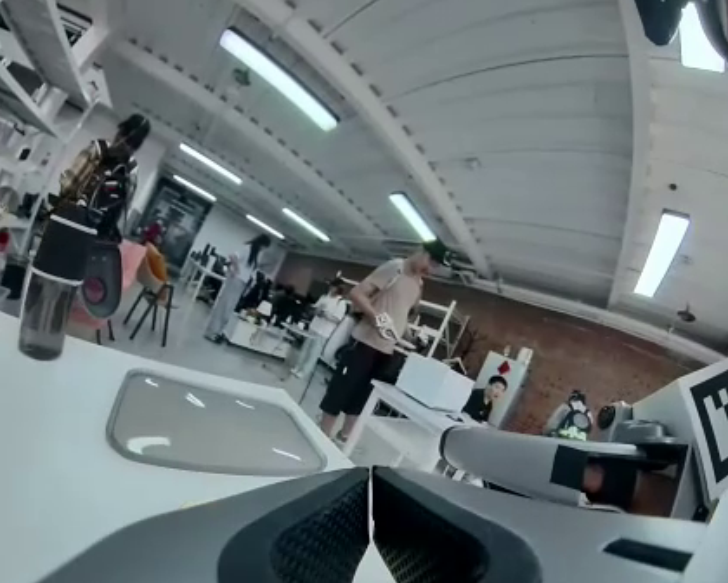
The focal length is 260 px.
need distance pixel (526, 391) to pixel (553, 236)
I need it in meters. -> ~2.05 metres
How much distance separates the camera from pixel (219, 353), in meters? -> I'd say 2.96 metres.
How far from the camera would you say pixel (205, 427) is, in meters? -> It's 0.37 metres away.
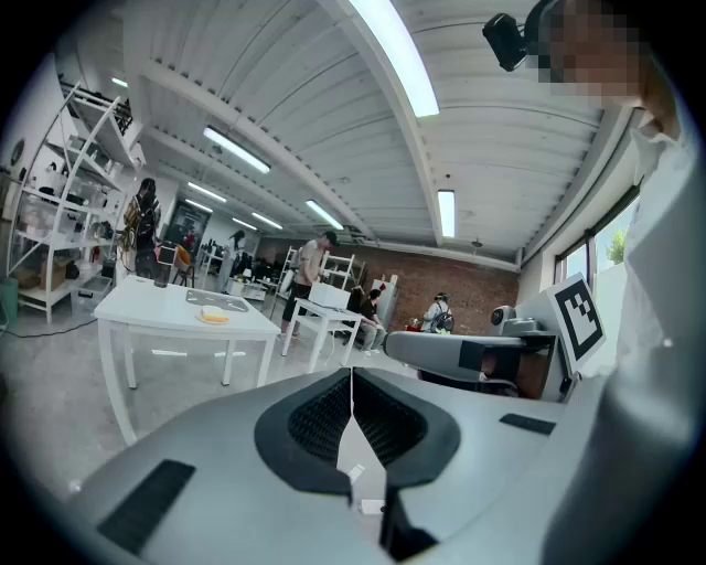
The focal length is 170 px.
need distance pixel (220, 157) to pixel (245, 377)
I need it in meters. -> ~4.24 metres
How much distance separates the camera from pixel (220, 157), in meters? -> I'd say 2.53 metres.
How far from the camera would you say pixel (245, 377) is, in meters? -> It's 1.29 metres away.
